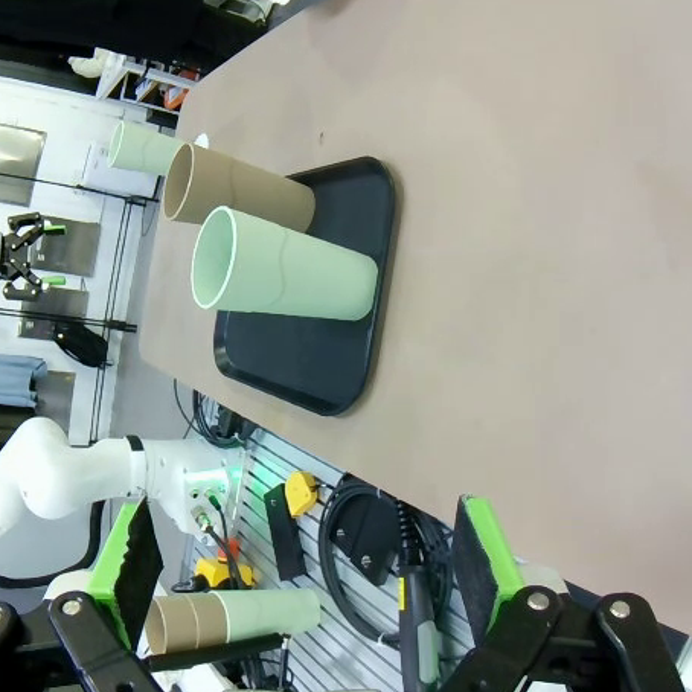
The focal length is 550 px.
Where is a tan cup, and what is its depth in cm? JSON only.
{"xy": [205, 179], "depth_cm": 53.1}
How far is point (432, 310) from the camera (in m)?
0.457
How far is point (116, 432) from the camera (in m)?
4.224
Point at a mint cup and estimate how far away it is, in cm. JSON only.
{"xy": [255, 265], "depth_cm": 42.9}
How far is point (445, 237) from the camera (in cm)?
44.9
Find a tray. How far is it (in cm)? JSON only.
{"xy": [310, 362], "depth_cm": 60.0}
